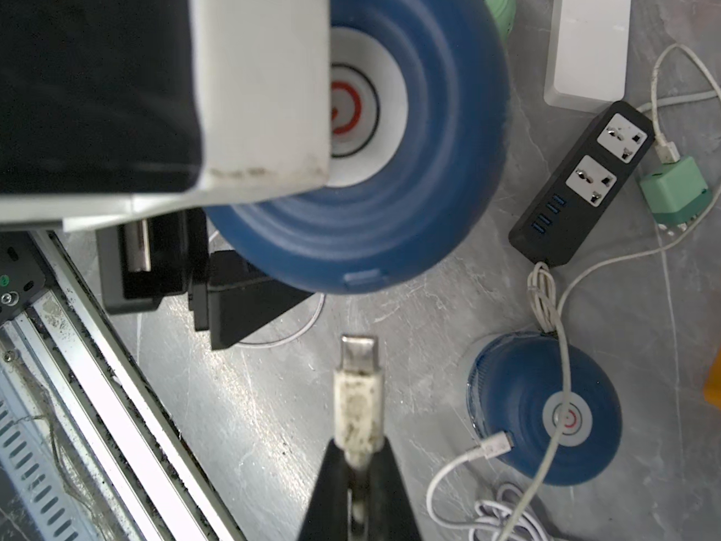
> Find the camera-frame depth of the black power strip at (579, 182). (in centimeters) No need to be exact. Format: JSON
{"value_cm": 33}
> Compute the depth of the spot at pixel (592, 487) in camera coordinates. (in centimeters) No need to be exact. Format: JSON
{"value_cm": 34}
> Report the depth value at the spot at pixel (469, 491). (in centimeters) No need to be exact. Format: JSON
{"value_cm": 34}
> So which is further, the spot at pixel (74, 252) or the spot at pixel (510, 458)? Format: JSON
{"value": "spot at pixel (74, 252)"}
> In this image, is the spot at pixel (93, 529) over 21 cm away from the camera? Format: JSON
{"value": true}
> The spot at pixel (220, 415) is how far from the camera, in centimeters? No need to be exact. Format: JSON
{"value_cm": 34}
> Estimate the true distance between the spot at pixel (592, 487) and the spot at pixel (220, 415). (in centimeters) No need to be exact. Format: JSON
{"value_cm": 33}
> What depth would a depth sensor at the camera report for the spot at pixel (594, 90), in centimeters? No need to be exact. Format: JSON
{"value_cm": 35}
